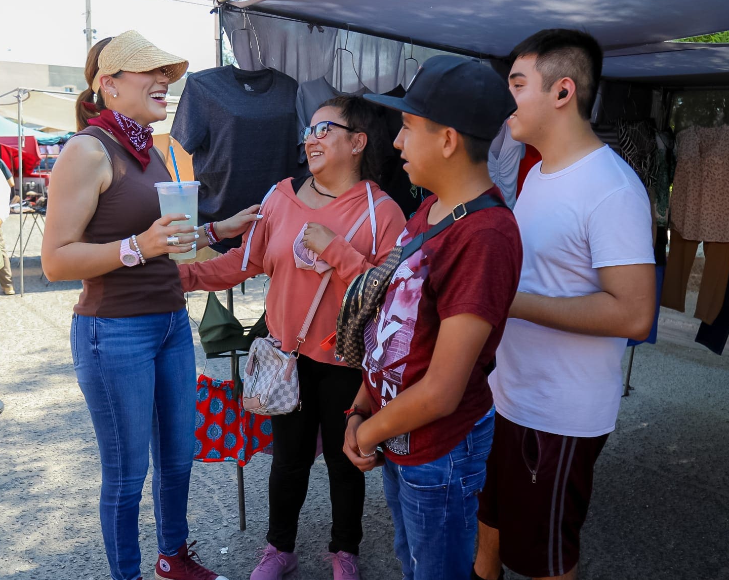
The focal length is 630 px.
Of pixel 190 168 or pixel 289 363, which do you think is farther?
pixel 190 168

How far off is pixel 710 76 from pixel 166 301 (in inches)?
165

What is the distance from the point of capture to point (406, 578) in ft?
6.02

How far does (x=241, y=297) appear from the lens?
8.48 meters

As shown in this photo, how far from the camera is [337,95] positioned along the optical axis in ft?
10.8

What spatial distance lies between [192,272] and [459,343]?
1474mm

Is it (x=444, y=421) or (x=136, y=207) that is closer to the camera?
(x=444, y=421)

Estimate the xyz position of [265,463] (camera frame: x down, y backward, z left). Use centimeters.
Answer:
(108, -391, 62)

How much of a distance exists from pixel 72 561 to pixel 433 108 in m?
2.59

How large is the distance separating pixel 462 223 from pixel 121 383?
130 cm

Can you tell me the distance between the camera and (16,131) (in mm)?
14429

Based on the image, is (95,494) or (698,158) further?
(698,158)

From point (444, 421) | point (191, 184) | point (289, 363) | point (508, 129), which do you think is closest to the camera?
point (444, 421)

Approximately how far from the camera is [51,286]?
8.98 m

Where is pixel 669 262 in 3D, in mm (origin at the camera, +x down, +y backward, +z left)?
(-224, -5097, -2451)

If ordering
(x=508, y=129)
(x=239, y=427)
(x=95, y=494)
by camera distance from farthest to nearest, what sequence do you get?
(x=508, y=129) > (x=95, y=494) > (x=239, y=427)

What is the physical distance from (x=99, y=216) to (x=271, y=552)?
62.0 inches

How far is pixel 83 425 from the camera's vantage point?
4.40 metres

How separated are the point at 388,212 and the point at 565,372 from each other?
892 mm

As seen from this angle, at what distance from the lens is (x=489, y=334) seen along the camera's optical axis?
147cm

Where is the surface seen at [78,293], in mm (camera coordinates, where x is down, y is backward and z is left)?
(49, -8625, 3902)

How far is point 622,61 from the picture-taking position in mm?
4136

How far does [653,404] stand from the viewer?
16.4 feet
